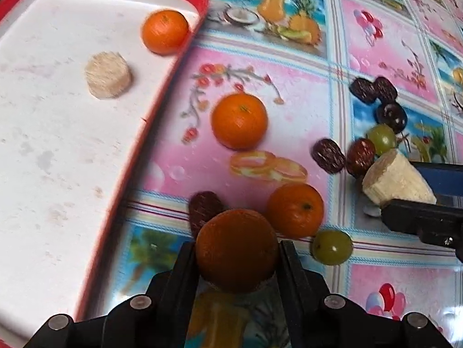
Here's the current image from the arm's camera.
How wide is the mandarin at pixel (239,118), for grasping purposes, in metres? 0.035
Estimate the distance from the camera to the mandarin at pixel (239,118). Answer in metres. 0.165
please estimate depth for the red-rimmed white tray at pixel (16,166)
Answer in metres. 0.150
